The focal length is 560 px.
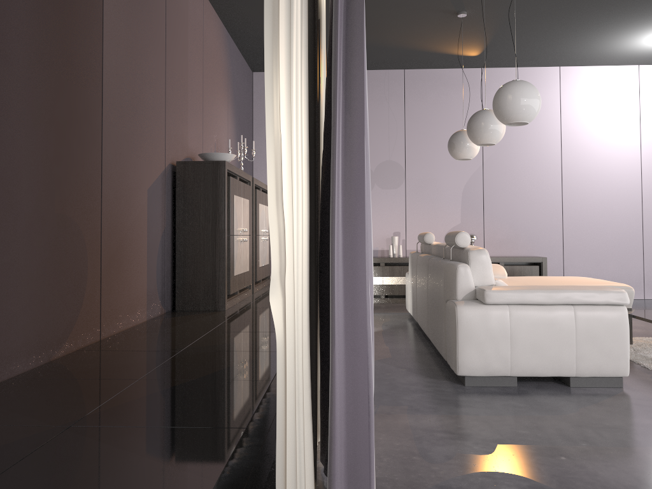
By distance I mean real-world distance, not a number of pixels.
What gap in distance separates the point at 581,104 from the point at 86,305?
6.61m

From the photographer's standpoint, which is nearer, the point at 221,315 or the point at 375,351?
the point at 221,315

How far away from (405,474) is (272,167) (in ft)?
4.38

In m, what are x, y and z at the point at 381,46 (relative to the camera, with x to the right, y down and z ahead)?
(0.64, -1.95, 6.49)

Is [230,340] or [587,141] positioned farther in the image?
[587,141]

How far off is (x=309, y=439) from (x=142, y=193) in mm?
2366

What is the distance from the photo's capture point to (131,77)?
3350 millimetres

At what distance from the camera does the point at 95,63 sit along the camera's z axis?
2875 mm

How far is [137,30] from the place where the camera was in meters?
3.44

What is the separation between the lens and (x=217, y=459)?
1.35 metres

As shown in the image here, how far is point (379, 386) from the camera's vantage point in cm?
311

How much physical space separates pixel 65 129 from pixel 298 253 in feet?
5.63

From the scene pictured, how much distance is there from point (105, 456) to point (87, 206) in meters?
1.67

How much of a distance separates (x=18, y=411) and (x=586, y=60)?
23.8 ft

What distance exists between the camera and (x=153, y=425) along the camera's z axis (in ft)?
5.21

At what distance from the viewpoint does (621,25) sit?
5871 millimetres

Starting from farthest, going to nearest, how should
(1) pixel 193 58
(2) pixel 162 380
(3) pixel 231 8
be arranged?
(3) pixel 231 8 > (1) pixel 193 58 > (2) pixel 162 380

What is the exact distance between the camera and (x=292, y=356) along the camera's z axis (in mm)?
1242

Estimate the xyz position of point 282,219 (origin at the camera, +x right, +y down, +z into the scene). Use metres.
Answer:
(-0.09, 0.01, 1.19)

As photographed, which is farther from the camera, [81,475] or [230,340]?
[230,340]

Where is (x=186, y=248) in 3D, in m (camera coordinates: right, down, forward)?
(-1.00, 0.23, 4.05)

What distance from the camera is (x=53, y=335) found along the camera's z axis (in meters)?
2.46

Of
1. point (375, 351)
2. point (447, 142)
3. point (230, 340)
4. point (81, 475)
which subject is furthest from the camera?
point (447, 142)
